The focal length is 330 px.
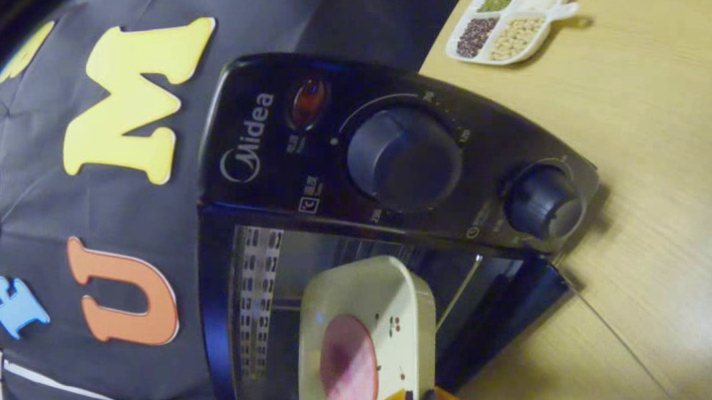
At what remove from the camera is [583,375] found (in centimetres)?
12.4

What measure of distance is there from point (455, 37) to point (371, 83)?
33.0cm

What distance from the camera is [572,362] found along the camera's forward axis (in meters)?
0.136

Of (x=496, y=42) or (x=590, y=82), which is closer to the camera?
(x=590, y=82)

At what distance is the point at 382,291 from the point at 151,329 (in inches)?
26.89

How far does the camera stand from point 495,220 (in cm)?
13.0

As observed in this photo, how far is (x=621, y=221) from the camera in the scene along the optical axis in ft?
0.453

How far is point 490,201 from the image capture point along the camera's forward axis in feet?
0.406

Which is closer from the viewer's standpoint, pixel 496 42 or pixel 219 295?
pixel 219 295

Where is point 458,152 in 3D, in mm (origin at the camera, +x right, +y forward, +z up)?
(30, 93, 17)

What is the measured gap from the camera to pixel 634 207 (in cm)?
13.2

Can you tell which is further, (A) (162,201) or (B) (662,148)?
(A) (162,201)

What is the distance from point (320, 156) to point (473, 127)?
0.174ft

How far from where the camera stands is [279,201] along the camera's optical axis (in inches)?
4.05

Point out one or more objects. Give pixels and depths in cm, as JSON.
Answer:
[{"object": "cream plate", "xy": [382, 301], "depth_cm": 15.1}, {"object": "oven", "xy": [392, 160], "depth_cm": 8.7}]

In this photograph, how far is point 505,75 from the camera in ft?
0.866

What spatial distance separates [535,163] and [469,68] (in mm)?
260

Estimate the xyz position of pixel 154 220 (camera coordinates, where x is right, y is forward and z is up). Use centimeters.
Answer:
(-36.9, 50.3, -1.6)
